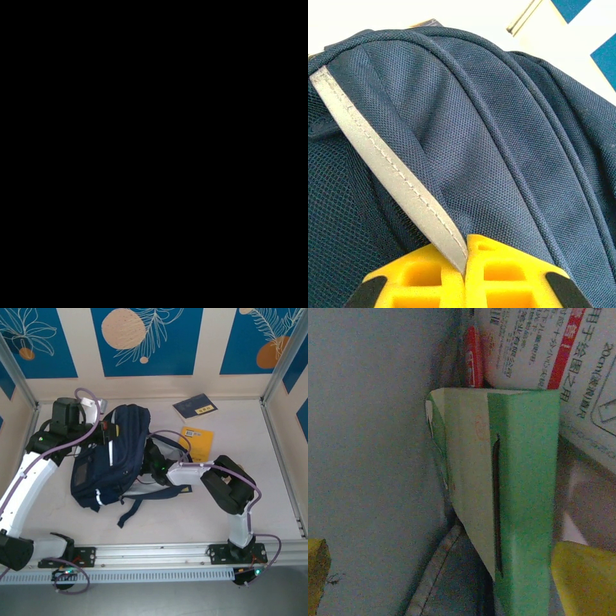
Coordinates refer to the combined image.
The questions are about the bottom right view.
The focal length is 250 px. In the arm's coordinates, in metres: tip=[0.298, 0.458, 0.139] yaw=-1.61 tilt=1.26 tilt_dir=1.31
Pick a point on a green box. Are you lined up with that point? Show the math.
Green box: at (502, 494)
Where the gripper would land, going straight down: (502, 540)
Offset right in the picture ≈ 0.000 m
Offset up in the picture ≈ 0.021 m
Picture right, in the arm's axes = (cos(yaw), sin(yaw)) = (cos(-1.61), sin(-1.61)) = (-0.039, -0.999)
Picture up, in the arm's axes = (-sin(yaw), cos(yaw)) = (0.999, -0.039)
Move = offset right · picture right + offset up · picture up = 0.000 · (-0.039, -0.999) + 0.021 · (0.999, -0.039) = (0.021, -0.001) m
Target = tip + move = (0.298, 0.458) + (0.021, -0.001) = (0.319, 0.457) m
Distance to move = √(0.021² + (-0.001)²) = 0.021 m
Lined up (within 0.02 m)? 0.021 ≥ 0.02, so no
